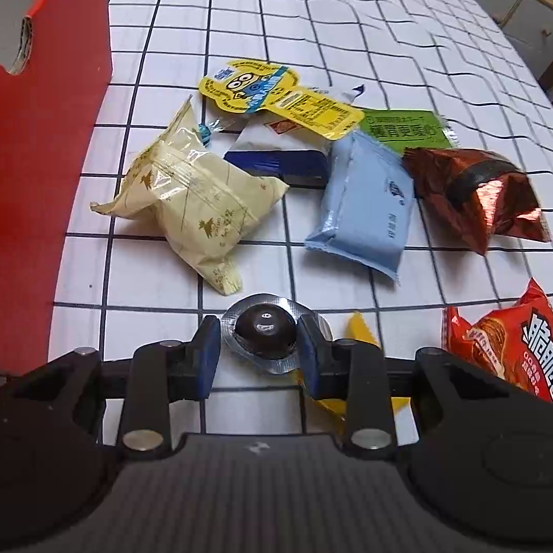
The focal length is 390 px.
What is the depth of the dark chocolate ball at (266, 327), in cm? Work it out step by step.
Physical span ≈ 2.2 cm
Edges: (258, 355), (274, 305)
Span in the image = √((274 − 258)² + (355 − 305)²) = 52 px
Depth = focal length × physical span / span in the image = 390 × 2.2 / 52 = 16.5 cm
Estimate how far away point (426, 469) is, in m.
0.050
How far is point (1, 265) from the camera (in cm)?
11.4
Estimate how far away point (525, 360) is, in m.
0.156
